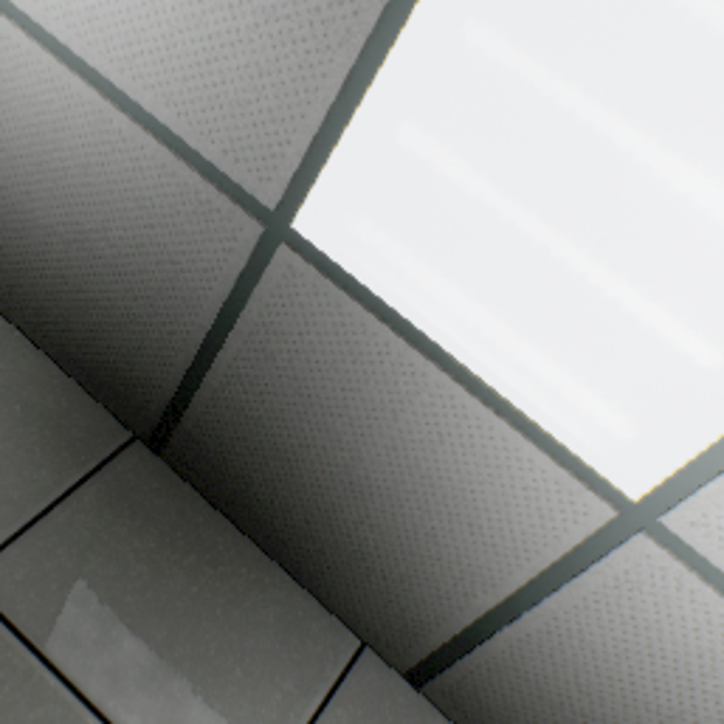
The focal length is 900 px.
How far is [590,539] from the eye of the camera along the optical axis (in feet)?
7.03

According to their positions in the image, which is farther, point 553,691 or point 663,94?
point 553,691

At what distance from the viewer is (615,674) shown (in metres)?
2.29

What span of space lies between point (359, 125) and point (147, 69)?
555mm

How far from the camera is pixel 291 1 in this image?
1.79m

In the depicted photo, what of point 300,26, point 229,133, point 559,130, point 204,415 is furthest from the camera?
point 204,415

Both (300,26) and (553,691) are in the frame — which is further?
(553,691)

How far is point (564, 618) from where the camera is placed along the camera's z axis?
2.28 m

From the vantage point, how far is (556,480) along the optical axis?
6.85 ft

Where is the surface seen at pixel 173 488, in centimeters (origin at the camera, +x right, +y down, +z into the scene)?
(-59, 38, 271)

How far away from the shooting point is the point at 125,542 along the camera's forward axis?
2.52 m

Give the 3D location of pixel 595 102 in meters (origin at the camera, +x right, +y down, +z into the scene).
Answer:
(0.39, -0.46, 1.64)

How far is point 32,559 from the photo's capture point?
7.72 feet

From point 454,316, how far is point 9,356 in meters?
1.49

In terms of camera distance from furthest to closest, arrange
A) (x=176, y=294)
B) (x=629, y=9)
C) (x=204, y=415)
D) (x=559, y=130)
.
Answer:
(x=204, y=415) > (x=176, y=294) > (x=559, y=130) > (x=629, y=9)

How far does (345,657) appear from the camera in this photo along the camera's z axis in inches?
104

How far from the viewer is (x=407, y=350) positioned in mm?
2097

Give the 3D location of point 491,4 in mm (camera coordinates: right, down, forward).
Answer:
(217, -641, 1632)

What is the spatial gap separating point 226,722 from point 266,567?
0.48m

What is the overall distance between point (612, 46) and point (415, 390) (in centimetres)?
87

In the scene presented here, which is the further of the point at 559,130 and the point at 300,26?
the point at 300,26

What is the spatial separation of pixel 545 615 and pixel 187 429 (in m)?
1.07

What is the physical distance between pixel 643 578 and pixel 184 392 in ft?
4.11
